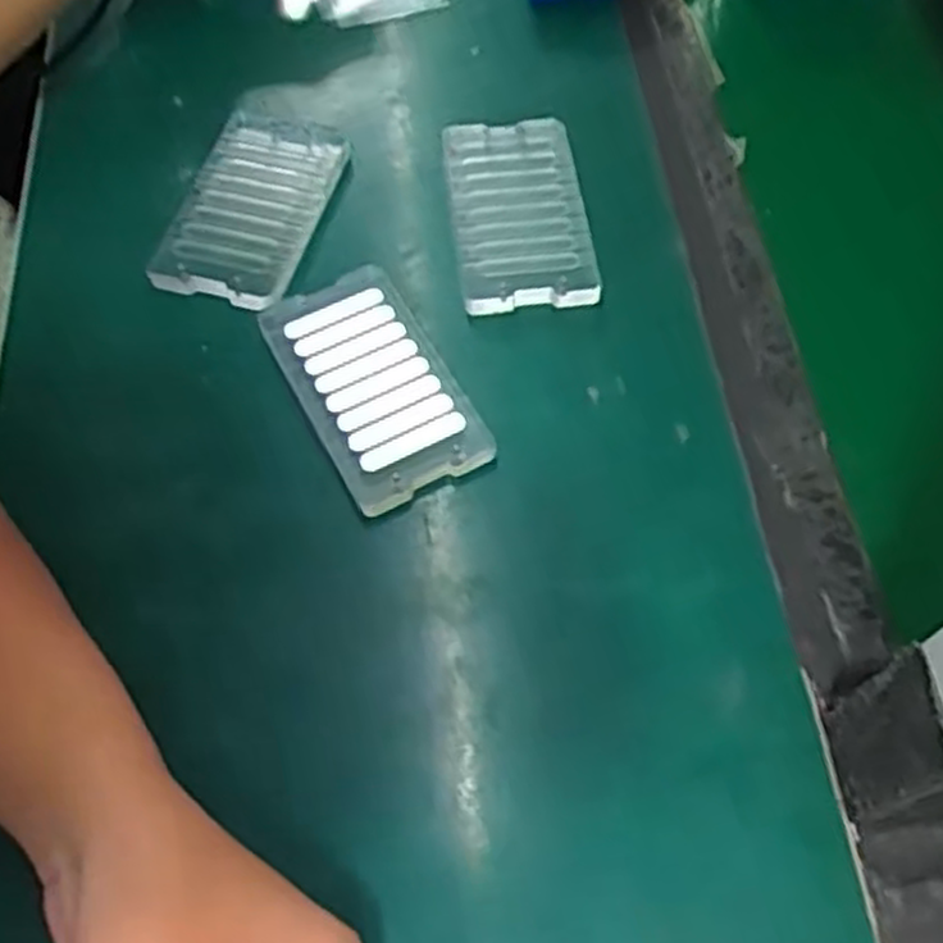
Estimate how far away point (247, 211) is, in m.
0.51
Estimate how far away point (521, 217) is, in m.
0.51
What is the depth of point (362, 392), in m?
0.46
